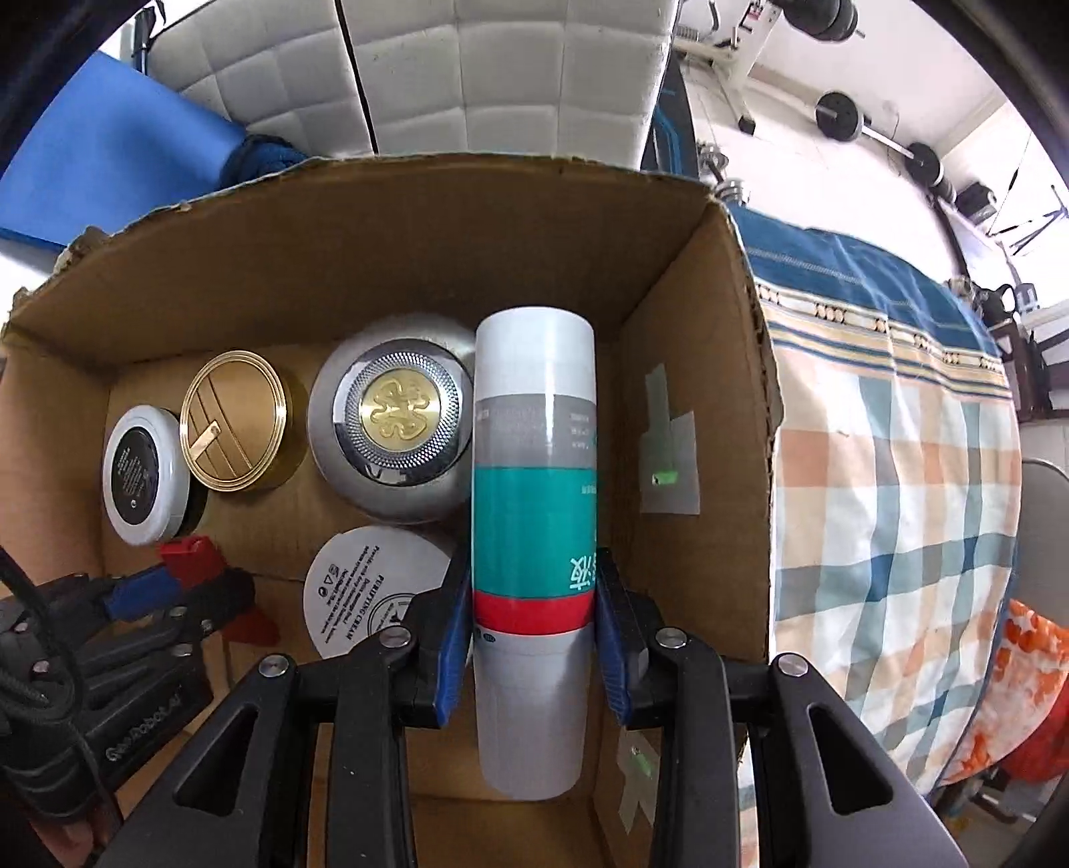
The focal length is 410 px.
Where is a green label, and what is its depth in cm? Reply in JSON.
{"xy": [532, 517], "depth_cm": 9.4}
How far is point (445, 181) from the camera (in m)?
0.08
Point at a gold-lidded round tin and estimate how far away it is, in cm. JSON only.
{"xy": [242, 414], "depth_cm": 13.9}
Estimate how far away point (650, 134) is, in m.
0.87
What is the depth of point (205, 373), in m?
0.14
